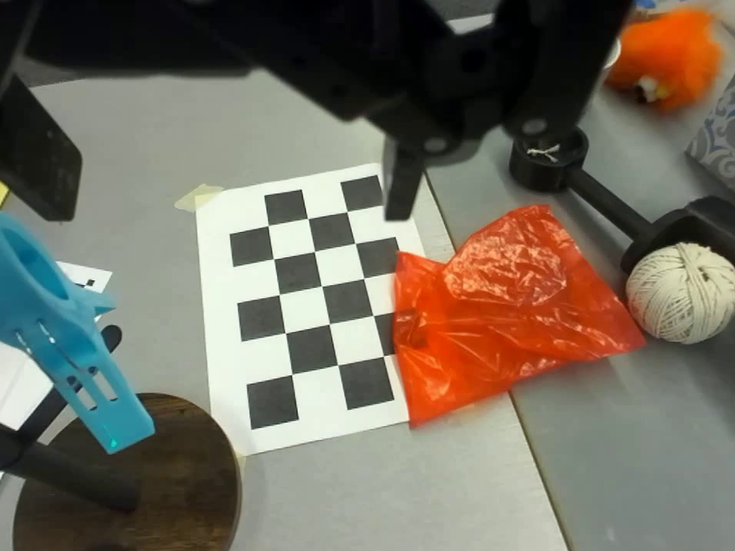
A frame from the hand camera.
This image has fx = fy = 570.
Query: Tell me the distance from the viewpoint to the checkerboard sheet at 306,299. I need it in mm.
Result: 520
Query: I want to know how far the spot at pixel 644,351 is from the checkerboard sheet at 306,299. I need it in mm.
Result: 294
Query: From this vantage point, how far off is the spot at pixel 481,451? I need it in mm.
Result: 451
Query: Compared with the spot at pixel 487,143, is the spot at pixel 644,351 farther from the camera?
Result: no
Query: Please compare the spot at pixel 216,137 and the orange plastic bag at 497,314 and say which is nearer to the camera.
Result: orange plastic bag at 497,314
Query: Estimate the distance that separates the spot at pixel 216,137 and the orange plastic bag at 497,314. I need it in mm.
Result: 366
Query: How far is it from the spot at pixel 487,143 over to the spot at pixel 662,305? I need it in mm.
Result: 247
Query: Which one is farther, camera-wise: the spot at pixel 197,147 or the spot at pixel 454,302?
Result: spot at pixel 197,147
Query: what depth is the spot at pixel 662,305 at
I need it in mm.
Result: 448
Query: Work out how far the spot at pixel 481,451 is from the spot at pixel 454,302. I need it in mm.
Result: 125
